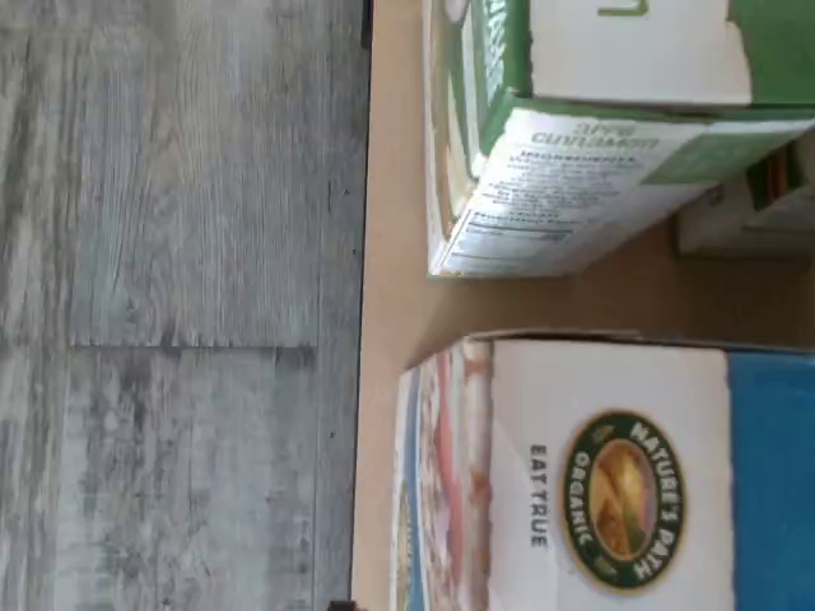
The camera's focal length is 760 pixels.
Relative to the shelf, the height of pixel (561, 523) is 8.1 inches.
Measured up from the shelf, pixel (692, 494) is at 8.0 inches.
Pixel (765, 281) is 0.0 inches above the shelf.
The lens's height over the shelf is 13.3 inches.
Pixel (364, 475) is 0.0 inches above the shelf.
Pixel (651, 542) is 8.1 inches above the shelf.
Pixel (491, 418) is 8.1 inches above the shelf.
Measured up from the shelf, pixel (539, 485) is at 8.1 inches.
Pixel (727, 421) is 8.0 inches above the shelf.
